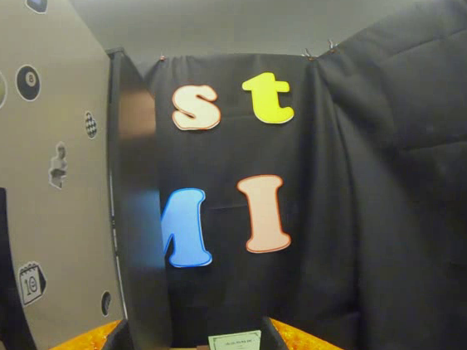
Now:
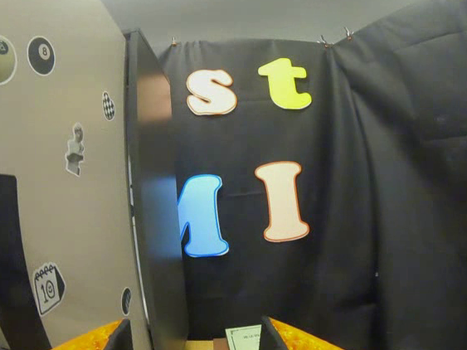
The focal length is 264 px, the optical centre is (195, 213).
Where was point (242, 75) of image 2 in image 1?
[226, 90]
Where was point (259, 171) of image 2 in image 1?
[241, 184]
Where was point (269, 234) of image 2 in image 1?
[251, 245]
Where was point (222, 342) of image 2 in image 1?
[205, 349]
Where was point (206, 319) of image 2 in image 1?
[189, 327]
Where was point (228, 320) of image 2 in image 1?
[211, 328]
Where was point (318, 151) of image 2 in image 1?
[300, 164]
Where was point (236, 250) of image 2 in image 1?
[219, 261]
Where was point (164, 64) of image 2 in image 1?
[151, 80]
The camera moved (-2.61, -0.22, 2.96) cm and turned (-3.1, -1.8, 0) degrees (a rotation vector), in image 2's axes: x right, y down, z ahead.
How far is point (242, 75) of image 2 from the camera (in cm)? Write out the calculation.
In image 1: (226, 90)
Lens distortion: too large to triangulate
Depth ≈ 86.7 cm
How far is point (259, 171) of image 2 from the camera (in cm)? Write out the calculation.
In image 1: (241, 184)
Lens distortion: too large to triangulate
Depth ≈ 84.5 cm
